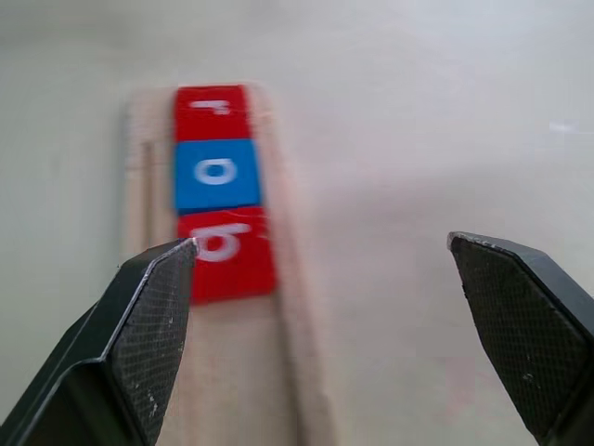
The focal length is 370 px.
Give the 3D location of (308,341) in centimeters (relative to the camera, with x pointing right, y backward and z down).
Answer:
(0.5, -11.7, 3.8)

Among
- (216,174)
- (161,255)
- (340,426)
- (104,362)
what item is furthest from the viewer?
(216,174)

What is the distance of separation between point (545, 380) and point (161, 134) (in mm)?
150

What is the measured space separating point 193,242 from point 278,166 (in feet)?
0.204

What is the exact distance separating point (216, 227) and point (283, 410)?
63mm

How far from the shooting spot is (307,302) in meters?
0.123

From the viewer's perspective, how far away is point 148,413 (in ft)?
0.213

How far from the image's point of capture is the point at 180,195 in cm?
13.5

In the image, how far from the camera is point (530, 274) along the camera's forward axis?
2.73 inches

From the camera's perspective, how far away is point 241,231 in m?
0.128

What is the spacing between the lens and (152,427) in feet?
0.217

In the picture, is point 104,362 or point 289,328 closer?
point 104,362

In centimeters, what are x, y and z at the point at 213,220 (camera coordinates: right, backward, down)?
(-2.8, -13.0, -0.1)

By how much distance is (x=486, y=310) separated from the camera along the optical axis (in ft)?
0.273

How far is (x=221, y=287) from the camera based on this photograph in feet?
0.386

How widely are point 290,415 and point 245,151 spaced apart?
0.095 metres

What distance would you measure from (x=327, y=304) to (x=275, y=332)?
0.020 meters

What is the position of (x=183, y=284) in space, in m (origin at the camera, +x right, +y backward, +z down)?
(-0.026, -0.089, 0.015)

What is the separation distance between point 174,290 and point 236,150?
78 millimetres

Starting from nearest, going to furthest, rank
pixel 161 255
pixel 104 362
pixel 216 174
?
pixel 104 362
pixel 161 255
pixel 216 174

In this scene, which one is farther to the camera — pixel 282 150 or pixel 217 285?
pixel 282 150

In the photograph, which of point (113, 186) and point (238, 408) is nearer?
point (238, 408)

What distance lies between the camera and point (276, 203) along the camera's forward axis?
14.0 centimetres
